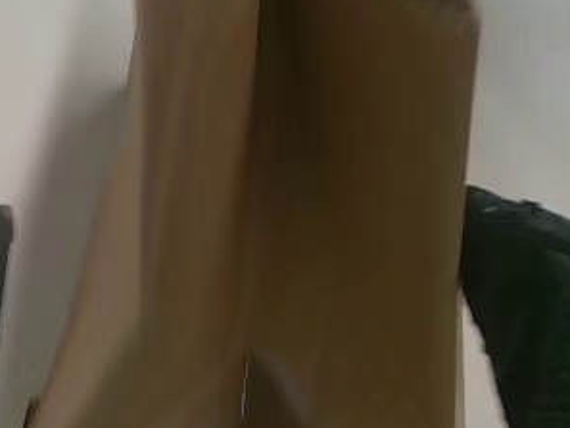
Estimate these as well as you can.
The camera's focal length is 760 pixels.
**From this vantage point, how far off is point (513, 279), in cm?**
8.7 cm

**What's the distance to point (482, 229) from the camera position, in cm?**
9.2 cm

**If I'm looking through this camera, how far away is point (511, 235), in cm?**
8.7 cm

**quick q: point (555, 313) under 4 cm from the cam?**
no

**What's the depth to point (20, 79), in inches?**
11.8 in

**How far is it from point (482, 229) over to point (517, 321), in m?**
0.011 m

